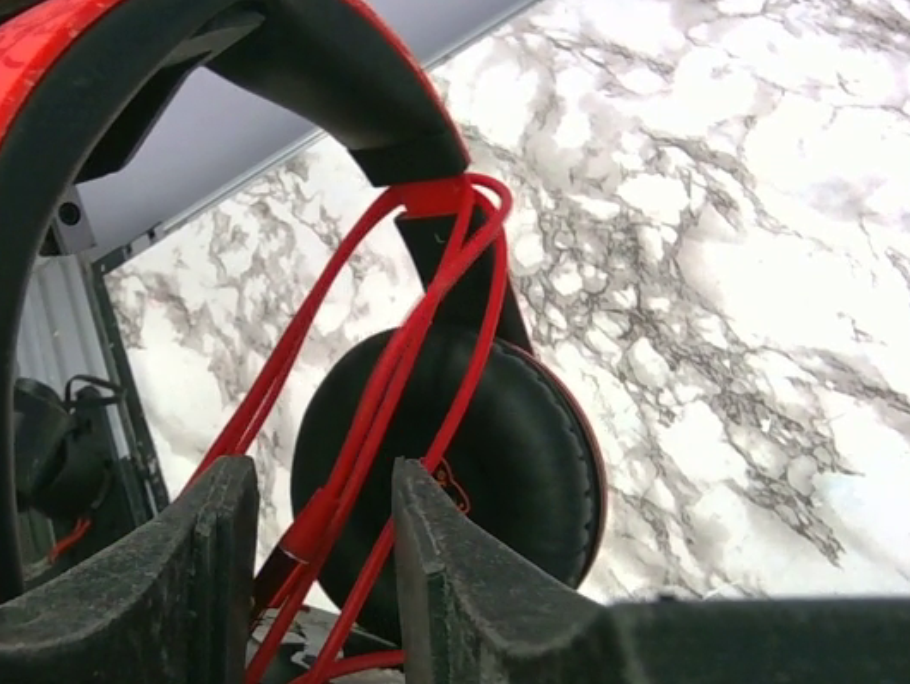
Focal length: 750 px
### Which way, right or left, must a person slide the black ear cup near (519, 476) in this image to put it in line with the gripper?
left

### Looking at this image, is the black ear cup near (519, 476) placed to the right or the left of the headphones near (28, 117)?
right

### Ignoring horizontal offset, is the black ear cup near (519, 476) down or up from the headphones near (28, 117) in the frame?
down

### Judging by depth from the camera, is the headphones near (28, 117) closer or farther than the black ear cup near (519, 476)?
closer

